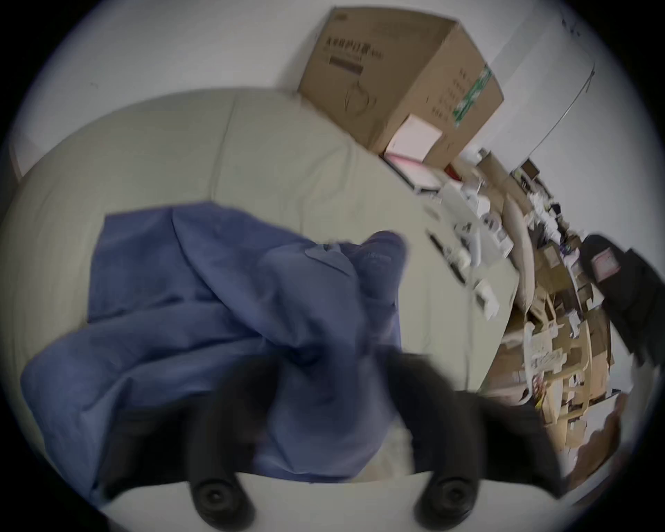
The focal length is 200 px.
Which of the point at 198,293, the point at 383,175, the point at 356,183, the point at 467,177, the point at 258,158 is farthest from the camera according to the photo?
the point at 467,177

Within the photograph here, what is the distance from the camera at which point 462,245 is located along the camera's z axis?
42.7 centimetres

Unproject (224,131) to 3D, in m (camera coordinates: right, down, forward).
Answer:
(-0.232, -0.292, 0.316)

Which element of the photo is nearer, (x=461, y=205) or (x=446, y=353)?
(x=446, y=353)

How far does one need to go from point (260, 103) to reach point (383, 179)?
0.47 meters

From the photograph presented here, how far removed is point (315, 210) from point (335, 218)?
1.28 inches

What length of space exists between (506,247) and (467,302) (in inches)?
12.83

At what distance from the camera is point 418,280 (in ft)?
0.97

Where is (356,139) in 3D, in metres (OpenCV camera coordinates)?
(0.072, -0.387, 0.513)

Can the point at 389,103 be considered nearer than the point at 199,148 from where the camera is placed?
No

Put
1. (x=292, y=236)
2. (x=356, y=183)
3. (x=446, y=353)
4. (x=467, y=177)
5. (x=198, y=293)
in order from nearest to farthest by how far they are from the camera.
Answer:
(x=198, y=293), (x=292, y=236), (x=446, y=353), (x=356, y=183), (x=467, y=177)

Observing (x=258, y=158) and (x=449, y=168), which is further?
(x=449, y=168)

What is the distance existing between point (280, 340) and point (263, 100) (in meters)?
0.72

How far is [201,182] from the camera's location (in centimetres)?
23.4

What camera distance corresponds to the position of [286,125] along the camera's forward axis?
0.41m

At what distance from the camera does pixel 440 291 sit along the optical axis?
0.998 ft

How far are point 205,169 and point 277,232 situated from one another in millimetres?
189

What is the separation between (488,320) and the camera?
325 mm

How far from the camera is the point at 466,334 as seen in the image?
0.28 metres

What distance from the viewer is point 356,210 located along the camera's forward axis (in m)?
0.32

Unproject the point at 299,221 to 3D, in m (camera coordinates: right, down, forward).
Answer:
(-0.045, -0.063, 0.262)

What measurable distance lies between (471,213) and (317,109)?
62.8 centimetres

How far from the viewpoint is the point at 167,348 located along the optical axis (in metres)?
0.11
